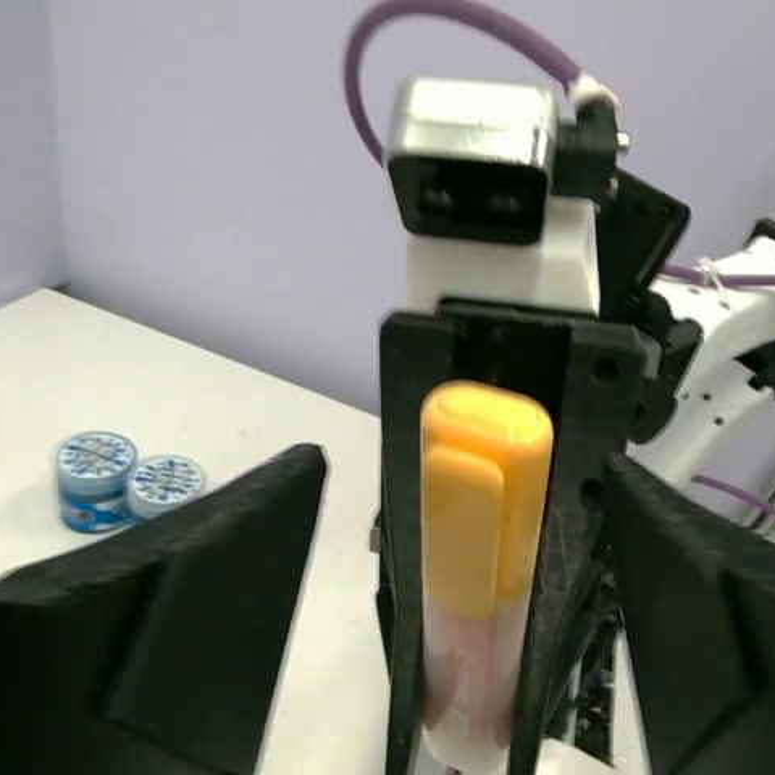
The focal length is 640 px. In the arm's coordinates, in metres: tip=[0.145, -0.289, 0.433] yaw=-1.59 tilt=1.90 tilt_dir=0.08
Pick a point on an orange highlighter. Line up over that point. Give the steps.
Orange highlighter: pixel (486, 436)
Where the gripper would land: (425, 559)
Error right in the picture ≈ -0.002 m
Error up in the picture ≈ -0.034 m, after correcting for the viewing angle (in raw pixels, the point is above the landing spot)
Picture right, in the arm's axes = (cos(yaw), sin(yaw)) = (cos(-1.59), sin(-1.59)) = (-0.019, -1.000)
Picture up, in the arm's axes = (-sin(yaw), cos(yaw)) = (1.000, -0.019)
Move = error right × picture right + error up × picture up = -0.002 × (-0.019, -1.000) + (-0.034) × (1.000, -0.019) = (-0.034, 0.003) m
New position = tip + move = (0.145, -0.289) + (-0.034, 0.003) = (0.111, -0.286) m
Distance to move = √((-0.034)² + 0.003²) = 0.034 m
Lined up already (within 0.02 m)? 0.034 ≥ 0.02, so no
